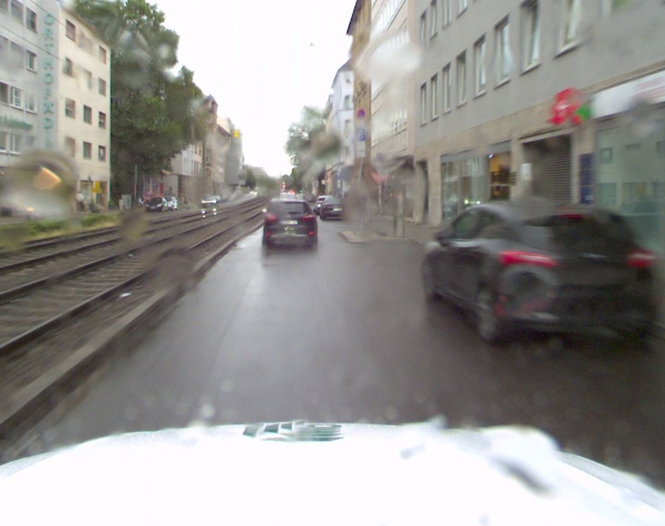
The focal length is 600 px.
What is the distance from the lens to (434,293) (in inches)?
351

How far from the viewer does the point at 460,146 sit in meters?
22.0

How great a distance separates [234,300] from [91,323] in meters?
2.24

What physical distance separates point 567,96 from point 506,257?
25.4 feet

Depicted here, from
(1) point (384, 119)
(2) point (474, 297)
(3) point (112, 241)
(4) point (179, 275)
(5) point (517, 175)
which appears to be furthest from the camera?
(1) point (384, 119)

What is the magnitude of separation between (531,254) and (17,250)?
13997 millimetres

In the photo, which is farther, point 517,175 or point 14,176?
point 14,176

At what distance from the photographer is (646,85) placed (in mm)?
10579

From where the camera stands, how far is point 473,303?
6610mm

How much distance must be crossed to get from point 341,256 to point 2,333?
885cm

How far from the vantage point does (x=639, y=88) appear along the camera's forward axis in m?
10.8

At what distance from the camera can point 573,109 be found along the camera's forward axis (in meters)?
12.5

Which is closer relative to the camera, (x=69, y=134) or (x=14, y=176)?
(x=14, y=176)

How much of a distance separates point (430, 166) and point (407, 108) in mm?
4814

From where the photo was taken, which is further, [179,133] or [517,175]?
[179,133]

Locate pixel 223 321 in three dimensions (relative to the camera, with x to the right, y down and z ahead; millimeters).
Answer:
(-1385, 694, 7528)

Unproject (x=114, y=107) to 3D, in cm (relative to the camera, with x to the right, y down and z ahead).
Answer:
(-2274, -1591, 5932)

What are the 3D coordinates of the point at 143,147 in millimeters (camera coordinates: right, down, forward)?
(-21476, -12961, 65376)

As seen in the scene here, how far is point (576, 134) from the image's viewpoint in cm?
1317

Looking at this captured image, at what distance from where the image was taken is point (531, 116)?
15647 millimetres

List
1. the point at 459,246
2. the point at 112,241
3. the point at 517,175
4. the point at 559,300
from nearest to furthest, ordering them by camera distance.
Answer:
the point at 559,300 < the point at 459,246 < the point at 517,175 < the point at 112,241

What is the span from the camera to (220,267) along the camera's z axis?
13.0 m

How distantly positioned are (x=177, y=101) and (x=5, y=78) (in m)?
25.1
